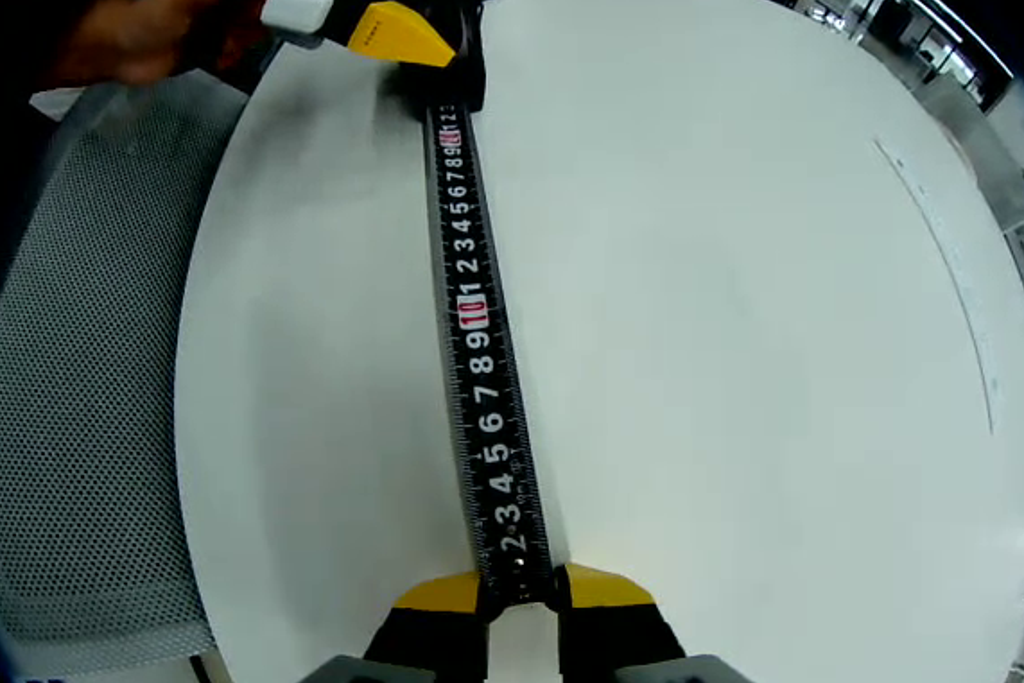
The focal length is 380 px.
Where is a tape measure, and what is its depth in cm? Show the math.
Location: (486, 404)
Edges: (445, 361), (512, 349)
Apparent span = sqrt((512 - 445)**2 + (361 - 349)**2) = 68 px
Physical span ~ 2.3 cm
Distance from the camera = focal length * physical span / apparent span = 380 * 2.3 / 68 = 12.9 cm
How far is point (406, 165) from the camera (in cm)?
16.2
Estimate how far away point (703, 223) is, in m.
0.154
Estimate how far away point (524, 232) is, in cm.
15.2
